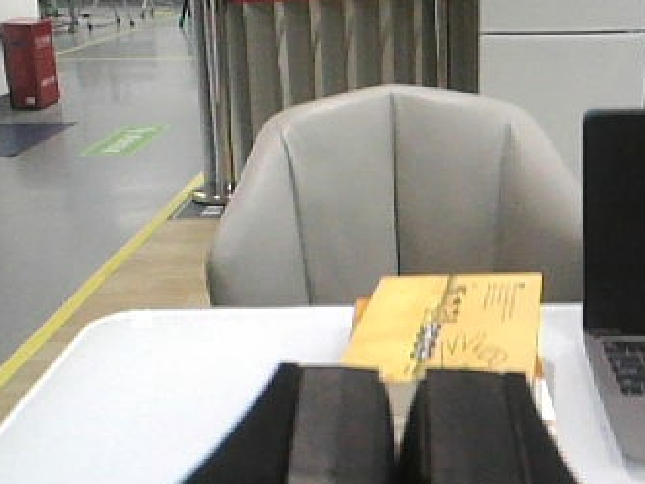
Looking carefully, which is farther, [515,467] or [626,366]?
[626,366]

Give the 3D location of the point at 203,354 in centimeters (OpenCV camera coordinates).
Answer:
(-10.9, 10.3, 88.9)

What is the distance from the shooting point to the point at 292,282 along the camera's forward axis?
1196 millimetres

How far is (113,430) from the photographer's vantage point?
2.519ft

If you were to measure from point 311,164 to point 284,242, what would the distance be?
4.18 inches

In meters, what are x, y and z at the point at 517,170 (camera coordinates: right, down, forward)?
(0.245, -0.090, 1.180)

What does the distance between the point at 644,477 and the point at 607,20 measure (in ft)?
9.253

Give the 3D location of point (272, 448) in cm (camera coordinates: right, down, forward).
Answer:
(-0.5, 2.1, 9.8)

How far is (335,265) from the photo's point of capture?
1.220 m

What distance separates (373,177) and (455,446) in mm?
1139

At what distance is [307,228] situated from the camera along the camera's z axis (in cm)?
120.7

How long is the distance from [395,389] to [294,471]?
58.1cm

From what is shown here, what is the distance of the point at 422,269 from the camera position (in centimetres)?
124.5

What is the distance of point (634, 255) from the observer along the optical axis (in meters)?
0.833

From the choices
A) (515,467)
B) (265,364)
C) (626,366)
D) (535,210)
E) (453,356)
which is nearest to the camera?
(515,467)

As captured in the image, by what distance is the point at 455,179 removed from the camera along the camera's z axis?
1.209m

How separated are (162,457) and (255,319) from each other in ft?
0.830

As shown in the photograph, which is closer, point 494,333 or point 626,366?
point 494,333

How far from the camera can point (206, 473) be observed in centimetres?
9.2

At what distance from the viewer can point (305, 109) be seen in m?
1.244

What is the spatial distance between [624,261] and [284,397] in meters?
0.777

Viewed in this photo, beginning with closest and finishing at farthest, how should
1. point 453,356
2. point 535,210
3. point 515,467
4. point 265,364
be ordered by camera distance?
point 515,467 < point 453,356 < point 265,364 < point 535,210

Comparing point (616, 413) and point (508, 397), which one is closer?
point (508, 397)
